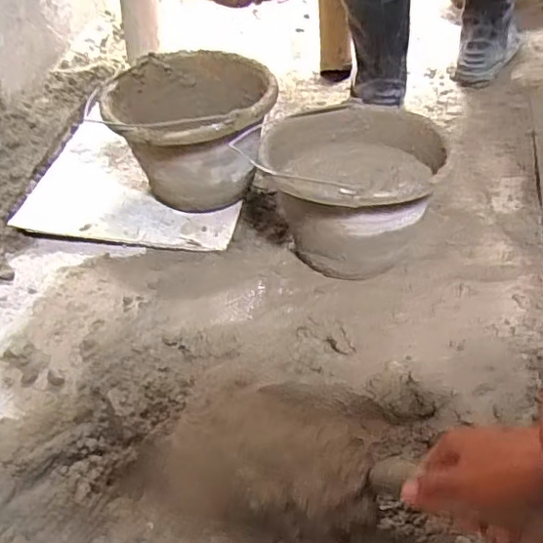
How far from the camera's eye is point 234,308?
0.783 metres

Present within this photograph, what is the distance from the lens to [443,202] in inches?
35.64

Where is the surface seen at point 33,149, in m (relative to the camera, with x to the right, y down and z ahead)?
(-0.391, -0.197, 1.007)

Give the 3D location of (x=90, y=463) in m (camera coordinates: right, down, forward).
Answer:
(-0.190, 0.202, 0.603)

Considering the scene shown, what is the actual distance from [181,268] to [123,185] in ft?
0.694

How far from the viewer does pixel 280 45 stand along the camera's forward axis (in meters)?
1.419

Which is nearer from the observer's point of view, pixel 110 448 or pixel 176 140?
pixel 110 448

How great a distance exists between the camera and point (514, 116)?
1043 millimetres

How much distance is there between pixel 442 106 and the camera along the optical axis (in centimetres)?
109.7

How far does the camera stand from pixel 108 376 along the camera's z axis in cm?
67.7

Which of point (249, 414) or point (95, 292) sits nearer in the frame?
point (249, 414)

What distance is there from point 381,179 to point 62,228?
0.470m

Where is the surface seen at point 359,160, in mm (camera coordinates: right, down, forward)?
(118, -145, 798)

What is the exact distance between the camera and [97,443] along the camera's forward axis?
0.619m

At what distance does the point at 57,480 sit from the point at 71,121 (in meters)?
0.694

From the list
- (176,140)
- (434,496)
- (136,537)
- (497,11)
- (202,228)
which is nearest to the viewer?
(434,496)

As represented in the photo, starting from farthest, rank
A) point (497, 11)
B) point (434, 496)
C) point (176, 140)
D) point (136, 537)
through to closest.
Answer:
point (497, 11) > point (176, 140) > point (136, 537) > point (434, 496)

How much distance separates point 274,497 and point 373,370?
198 mm

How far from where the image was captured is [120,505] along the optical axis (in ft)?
1.886

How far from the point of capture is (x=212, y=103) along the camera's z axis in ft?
3.139

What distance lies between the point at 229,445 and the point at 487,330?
14.98 inches

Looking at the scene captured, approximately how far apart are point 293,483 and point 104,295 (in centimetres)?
43.7

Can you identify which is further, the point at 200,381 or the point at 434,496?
the point at 200,381
